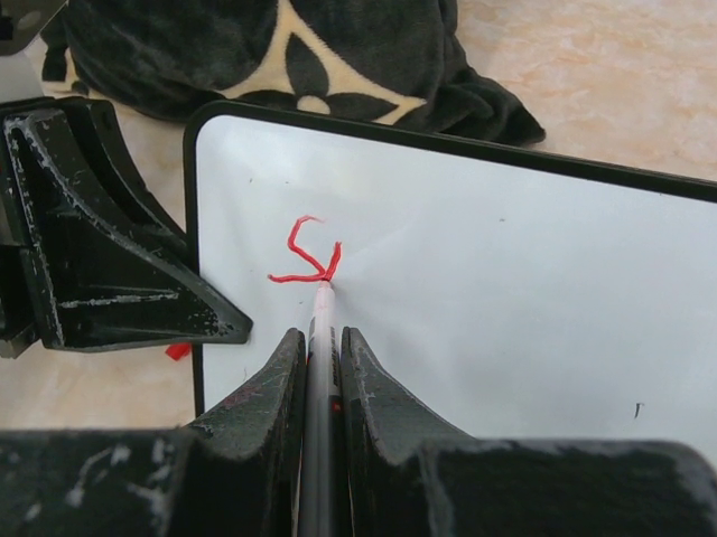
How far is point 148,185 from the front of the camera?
42.0 cm

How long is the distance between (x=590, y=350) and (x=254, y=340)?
0.464ft

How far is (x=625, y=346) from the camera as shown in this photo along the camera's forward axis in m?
0.17

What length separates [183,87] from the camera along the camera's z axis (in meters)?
0.39

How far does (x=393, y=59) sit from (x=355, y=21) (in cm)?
4.0

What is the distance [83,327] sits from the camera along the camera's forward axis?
20.8 centimetres

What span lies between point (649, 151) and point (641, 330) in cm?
29.0

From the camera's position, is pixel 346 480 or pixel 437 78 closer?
pixel 346 480

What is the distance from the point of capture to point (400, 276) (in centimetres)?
18.7

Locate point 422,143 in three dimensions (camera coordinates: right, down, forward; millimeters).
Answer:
(21, -42, 164)

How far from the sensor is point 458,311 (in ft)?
0.61

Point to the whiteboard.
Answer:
(560, 324)

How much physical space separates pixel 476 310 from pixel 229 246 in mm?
106

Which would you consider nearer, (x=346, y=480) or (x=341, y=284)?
(x=346, y=480)

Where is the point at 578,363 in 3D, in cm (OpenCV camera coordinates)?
(7.9, 3.4, 17.6)

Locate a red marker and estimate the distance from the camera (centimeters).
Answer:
[322, 308], 16.9 centimeters

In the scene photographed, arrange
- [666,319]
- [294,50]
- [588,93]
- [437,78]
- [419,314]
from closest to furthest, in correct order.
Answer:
[666,319], [419,314], [294,50], [437,78], [588,93]

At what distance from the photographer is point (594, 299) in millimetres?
166

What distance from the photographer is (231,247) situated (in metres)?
0.21
